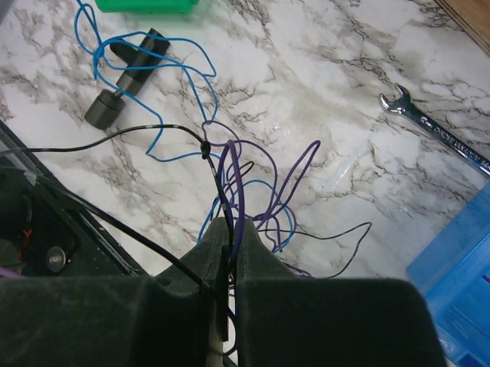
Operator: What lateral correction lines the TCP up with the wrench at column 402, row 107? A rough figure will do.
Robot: 14 centimetres to the right
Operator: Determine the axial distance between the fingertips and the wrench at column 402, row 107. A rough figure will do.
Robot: 14 centimetres
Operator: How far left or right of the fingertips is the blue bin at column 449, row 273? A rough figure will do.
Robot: 12 centimetres to the right
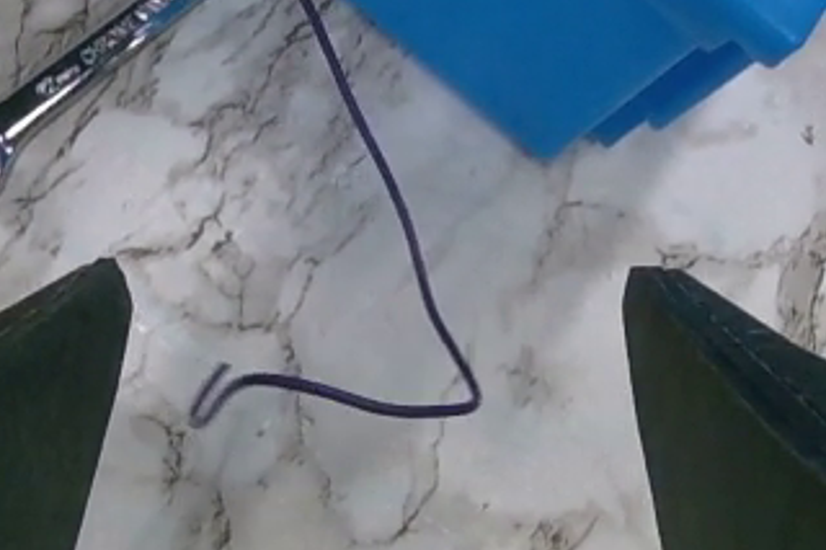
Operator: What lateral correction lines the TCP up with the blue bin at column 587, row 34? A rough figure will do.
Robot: 4 centimetres to the right
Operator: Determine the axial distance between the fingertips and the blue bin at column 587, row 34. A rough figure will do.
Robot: 9 centimetres
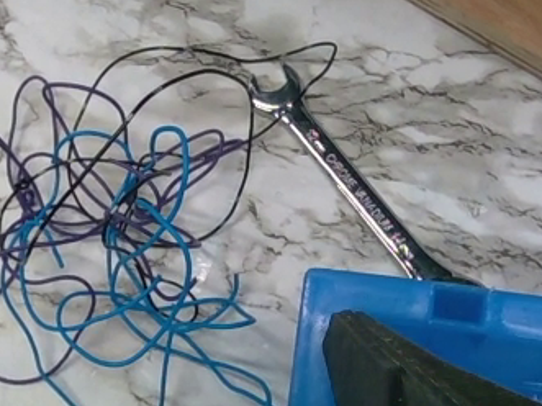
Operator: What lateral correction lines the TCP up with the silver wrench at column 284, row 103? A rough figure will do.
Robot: 5 centimetres to the right
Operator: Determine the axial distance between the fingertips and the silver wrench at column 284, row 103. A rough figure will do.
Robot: 16 centimetres
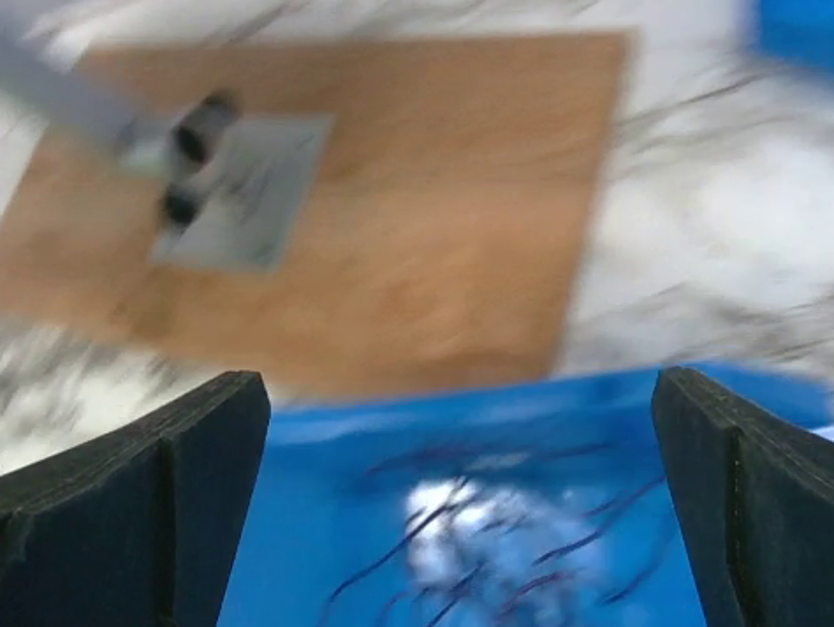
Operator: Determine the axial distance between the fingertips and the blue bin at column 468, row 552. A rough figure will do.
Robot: 3 centimetres
